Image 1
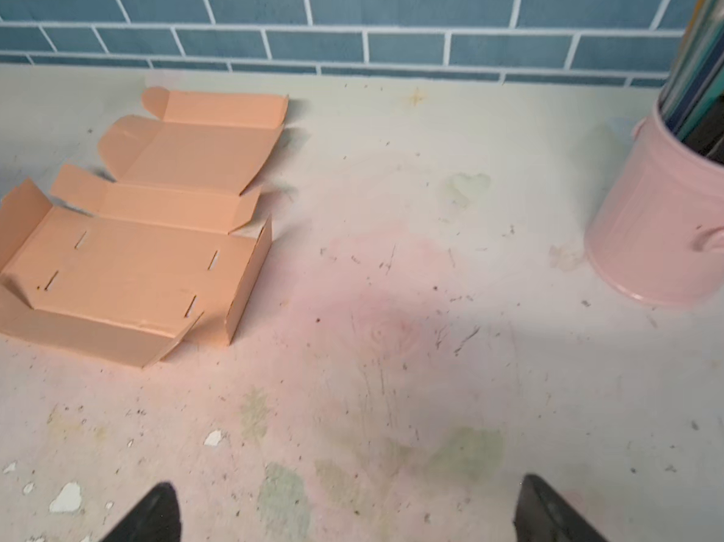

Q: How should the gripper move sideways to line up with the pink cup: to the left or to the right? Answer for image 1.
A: Right.
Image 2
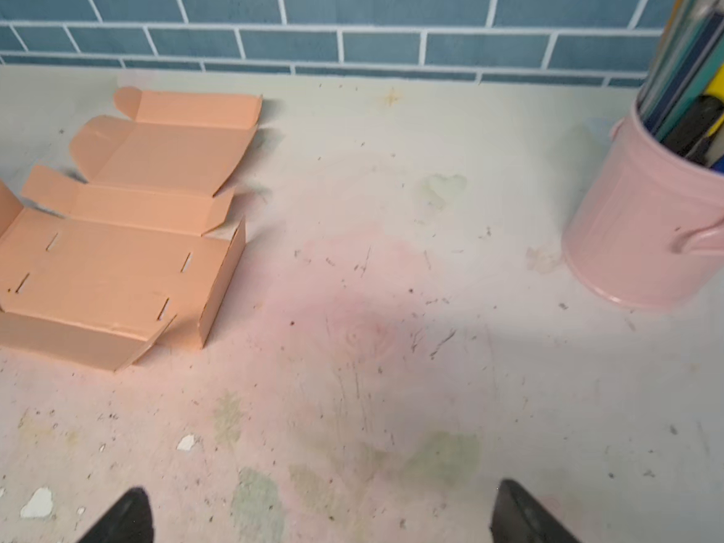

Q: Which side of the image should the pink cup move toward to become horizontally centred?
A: Left.
